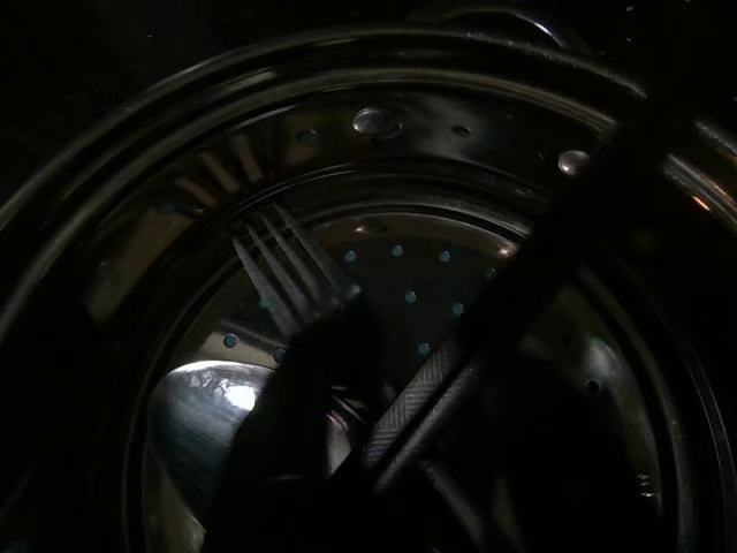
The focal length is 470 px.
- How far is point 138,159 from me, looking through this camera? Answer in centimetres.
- About 11.9 cm
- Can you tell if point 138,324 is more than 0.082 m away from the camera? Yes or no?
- Yes
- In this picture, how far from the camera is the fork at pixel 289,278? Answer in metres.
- About 0.130 m
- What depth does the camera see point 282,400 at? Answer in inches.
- About 3.3 in
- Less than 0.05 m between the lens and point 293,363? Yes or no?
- No
